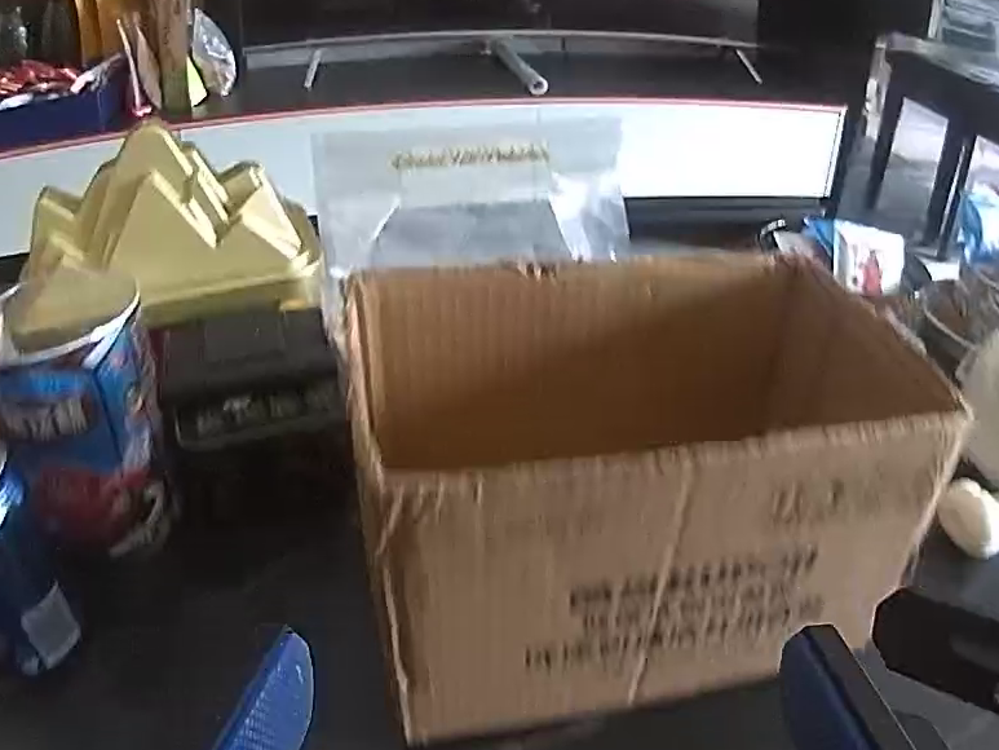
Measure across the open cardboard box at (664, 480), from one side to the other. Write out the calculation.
Physical size ≈ 20.6 cm
Opposite edges: (639, 256), (688, 696)
Size in the image = sqrt((688 - 639)^2 + (696 - 256)^2) = 443 px
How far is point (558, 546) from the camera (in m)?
0.259
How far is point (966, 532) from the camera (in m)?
0.421
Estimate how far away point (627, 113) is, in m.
1.394
